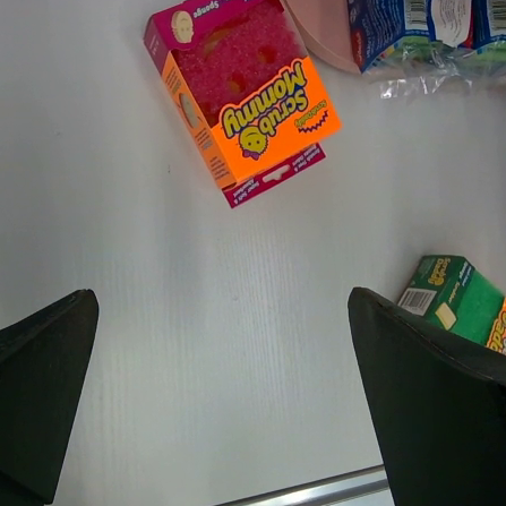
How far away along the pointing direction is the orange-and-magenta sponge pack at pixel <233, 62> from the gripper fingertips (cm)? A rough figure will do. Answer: 23 cm
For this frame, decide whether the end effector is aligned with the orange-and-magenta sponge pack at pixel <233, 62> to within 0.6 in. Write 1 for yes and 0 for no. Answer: 0
